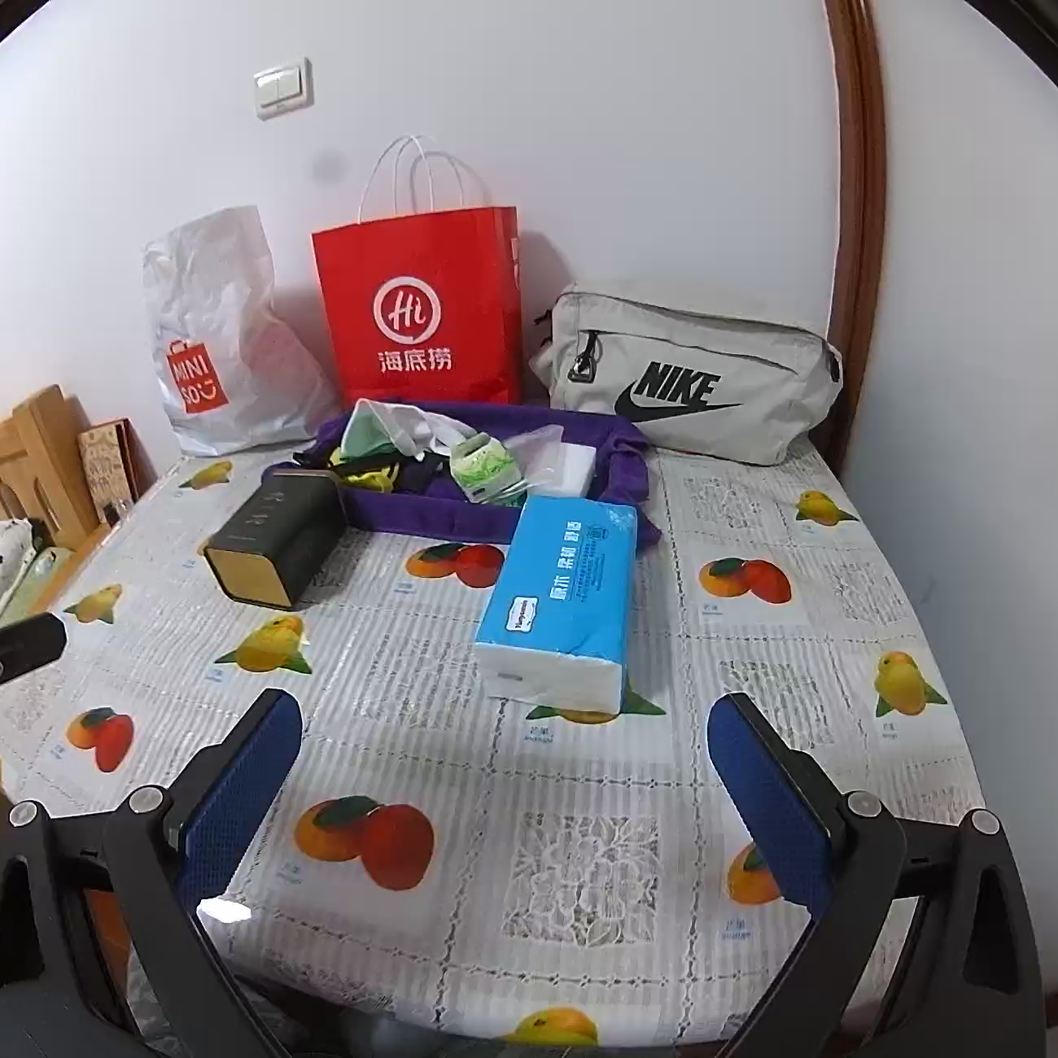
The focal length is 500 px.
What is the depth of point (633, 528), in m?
0.36
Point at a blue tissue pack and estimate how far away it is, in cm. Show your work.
Location: (561, 599)
Edges: (490, 597), (629, 608)
Span in pixels = √((629 − 490)² + (608 − 597)²) = 139 px
Actual span ≈ 8.6 cm
Depth = focal length × actual span ÷ span in pixels = 500 × 8.6 ÷ 139 = 30.9 cm
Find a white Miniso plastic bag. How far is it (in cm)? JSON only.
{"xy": [211, 343], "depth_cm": 48.7}
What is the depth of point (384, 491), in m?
0.48
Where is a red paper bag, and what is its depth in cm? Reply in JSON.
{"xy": [422, 302], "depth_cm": 52.6}
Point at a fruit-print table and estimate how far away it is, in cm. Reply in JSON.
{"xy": [455, 692], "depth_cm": 32.4}
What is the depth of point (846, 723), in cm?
27.1
